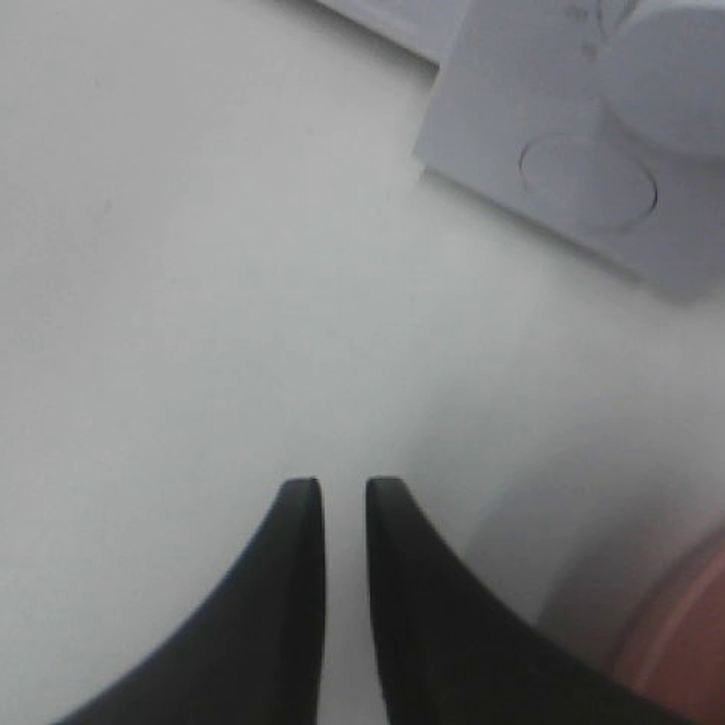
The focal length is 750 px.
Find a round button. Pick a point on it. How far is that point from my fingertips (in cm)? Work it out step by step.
Where the fingertips would meet: pixel (336, 530), depth ≈ 12.0 cm
Round button: pixel (580, 180), depth ≈ 18.8 cm
Forward = object depth - fingertip depth = 18.8 - 12.0 = 6.8 cm
Right of the fingertips ≈ 6.1 cm
Down from the fingertips ≈ -6.9 cm
Total distance = √(forward² + right² + down²) = √(6.8² + 6.1² + (-6.9)²) = 11.4 cm
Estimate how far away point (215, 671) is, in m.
0.069
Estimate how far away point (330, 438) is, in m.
0.218
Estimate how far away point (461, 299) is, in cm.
23.6
